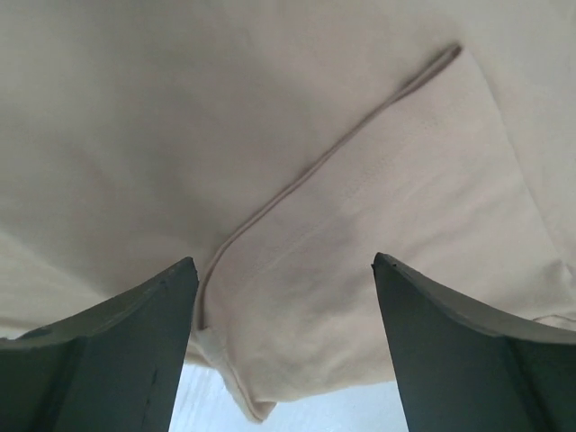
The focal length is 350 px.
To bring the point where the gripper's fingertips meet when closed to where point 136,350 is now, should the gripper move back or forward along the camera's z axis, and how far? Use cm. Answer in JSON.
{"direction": "back", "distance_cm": 6.0}

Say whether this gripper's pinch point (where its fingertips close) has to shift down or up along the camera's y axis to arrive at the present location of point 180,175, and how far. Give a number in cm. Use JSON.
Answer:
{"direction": "up", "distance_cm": 3.5}

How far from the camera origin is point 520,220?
0.658ft

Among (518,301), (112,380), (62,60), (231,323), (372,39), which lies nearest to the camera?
(112,380)

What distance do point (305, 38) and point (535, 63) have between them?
0.12 meters

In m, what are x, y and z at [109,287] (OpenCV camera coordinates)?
(-0.081, 0.032, 0.159)

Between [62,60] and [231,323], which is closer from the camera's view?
[62,60]

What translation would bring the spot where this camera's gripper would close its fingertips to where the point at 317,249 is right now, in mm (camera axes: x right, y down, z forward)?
(16, -2, 27)

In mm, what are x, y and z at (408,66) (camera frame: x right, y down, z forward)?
(55, -69, 159)

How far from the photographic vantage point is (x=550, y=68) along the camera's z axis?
0.18 metres

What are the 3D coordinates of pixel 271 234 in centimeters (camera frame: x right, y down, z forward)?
(-0.8, 0.8, 16.8)

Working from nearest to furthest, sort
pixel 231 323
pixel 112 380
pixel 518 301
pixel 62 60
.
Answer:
pixel 112 380 < pixel 62 60 < pixel 231 323 < pixel 518 301

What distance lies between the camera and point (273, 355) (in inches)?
7.51

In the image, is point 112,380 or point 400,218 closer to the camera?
point 112,380

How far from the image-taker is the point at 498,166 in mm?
185

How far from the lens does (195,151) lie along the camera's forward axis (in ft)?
0.49

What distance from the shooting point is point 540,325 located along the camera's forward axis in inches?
2.87

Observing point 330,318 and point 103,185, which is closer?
point 103,185

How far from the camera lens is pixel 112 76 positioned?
0.435 ft

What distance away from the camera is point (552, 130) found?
0.617 ft

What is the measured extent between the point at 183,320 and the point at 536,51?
204 millimetres

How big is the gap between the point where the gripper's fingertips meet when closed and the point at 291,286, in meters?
0.04

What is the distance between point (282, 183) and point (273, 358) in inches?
3.86

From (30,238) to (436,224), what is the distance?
0.19 m

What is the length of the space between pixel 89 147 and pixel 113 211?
0.03 m

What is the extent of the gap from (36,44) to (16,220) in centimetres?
6.8

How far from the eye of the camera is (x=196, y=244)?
0.16 meters
